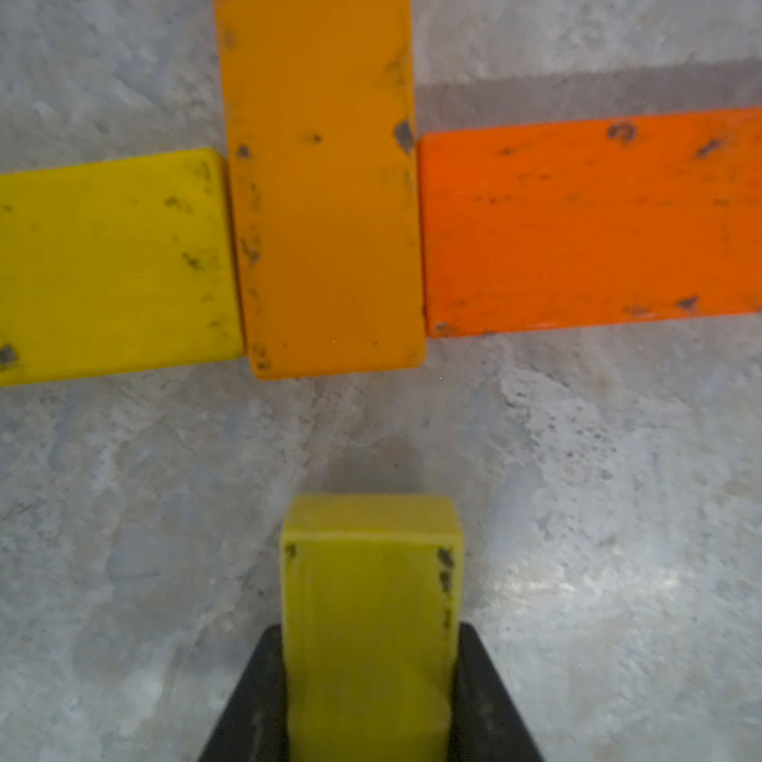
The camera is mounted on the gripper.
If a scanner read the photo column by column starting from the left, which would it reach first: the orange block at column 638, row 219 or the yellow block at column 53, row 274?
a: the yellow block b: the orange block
a: the yellow block
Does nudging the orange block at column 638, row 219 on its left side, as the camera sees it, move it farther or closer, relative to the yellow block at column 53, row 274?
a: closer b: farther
b: farther
